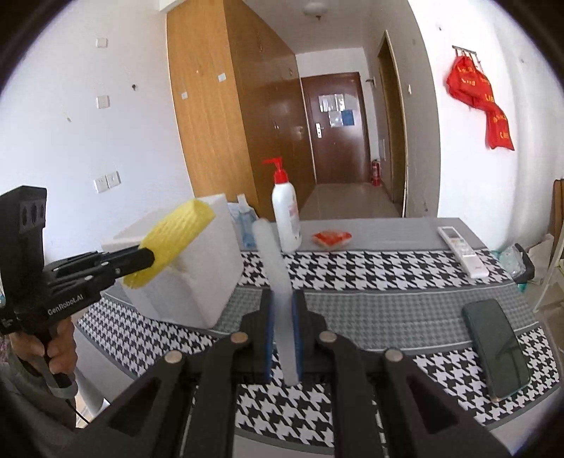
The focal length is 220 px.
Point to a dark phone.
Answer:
(497, 349)

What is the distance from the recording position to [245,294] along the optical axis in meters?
0.366

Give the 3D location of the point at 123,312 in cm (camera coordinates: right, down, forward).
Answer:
(-33.7, 15.4, 34.8)

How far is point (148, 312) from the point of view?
30.9cm

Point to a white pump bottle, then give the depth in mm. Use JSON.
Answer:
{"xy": [286, 211], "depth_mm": 421}

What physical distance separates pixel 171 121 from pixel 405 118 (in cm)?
198.5

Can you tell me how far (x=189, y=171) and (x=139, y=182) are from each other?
0.510 meters

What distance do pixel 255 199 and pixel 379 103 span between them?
2.504m

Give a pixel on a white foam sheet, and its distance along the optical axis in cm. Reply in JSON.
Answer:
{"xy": [274, 282], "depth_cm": 12.1}

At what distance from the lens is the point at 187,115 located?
135.7 cm

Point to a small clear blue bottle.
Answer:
[244,222]

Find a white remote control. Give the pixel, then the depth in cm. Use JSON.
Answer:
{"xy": [462, 252], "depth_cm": 31.0}

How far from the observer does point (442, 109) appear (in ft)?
2.646

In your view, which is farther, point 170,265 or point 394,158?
point 394,158

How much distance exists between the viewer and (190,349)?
26.4 centimetres

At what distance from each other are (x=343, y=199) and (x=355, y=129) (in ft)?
4.579

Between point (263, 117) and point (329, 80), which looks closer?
point (263, 117)

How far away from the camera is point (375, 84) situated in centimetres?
234.3

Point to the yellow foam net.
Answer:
(176,233)

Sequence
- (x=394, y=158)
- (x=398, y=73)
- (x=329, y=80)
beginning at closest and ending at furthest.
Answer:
(x=398, y=73) < (x=394, y=158) < (x=329, y=80)

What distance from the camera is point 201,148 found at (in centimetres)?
147.5

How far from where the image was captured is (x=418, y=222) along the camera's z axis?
0.485 metres

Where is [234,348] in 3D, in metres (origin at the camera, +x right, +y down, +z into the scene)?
(-0.017, 0.040, 0.070)
